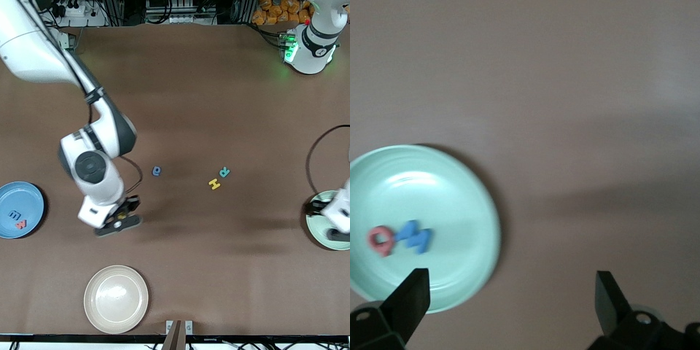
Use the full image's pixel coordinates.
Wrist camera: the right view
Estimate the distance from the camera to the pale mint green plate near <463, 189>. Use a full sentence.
In camera coordinates, the pale mint green plate near <463, 189> has a depth of 12.7 in.
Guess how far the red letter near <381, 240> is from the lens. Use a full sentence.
The distance from the camera to the red letter near <381, 240> comes out to 13.5 in.
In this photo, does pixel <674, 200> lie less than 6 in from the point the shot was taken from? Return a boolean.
False
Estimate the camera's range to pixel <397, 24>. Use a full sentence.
Relative to the camera, pixel <397, 24> sits at a depth of 12.4 in.
